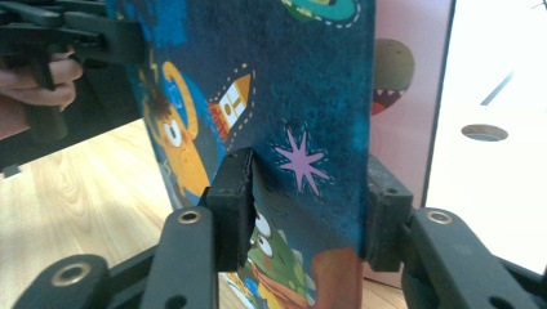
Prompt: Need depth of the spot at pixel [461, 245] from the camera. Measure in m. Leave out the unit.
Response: 0.061

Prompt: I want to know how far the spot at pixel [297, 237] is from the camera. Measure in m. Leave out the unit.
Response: 0.101

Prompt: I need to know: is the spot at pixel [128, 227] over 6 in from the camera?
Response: yes

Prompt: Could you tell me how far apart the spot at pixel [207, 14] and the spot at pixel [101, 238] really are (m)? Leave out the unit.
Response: 0.284

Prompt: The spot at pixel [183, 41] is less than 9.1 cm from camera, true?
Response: no

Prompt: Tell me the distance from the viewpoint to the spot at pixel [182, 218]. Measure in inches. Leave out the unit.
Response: 2.7

